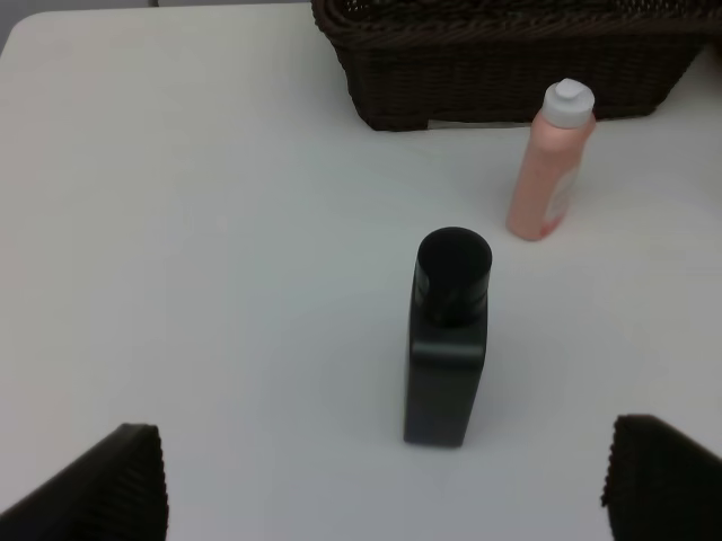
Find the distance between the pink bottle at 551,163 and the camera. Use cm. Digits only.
40.3
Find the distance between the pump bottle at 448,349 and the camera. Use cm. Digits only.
29.3
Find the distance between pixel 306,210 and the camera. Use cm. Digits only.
48.7
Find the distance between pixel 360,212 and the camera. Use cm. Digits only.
48.7
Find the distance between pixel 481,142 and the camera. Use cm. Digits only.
53.3
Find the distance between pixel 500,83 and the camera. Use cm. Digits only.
49.4
